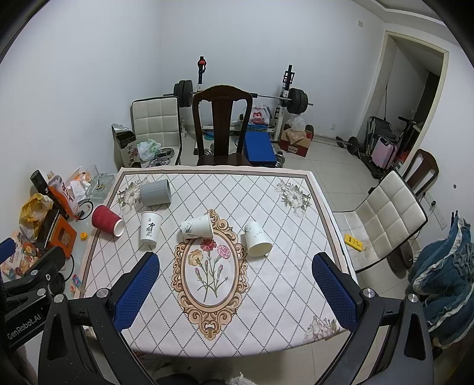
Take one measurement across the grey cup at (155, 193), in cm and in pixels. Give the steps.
True size ≈ 8.4 cm
Opposite edges: (154, 181), (156, 206)
Size in pixels = sqrt((156 - 154)^2 + (206 - 181)^2) = 25 px
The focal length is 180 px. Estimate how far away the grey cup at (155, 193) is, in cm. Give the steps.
Distance = focal length * true size / size in pixels = 180 * 8.4 / 25 = 60.5 cm
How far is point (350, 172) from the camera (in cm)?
215.3
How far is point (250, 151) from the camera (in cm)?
173.6
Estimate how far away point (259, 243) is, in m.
0.48
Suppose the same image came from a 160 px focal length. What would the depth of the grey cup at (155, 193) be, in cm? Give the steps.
Distance = focal length * true size / size in pixels = 160 * 8.4 / 25 = 53.8 cm
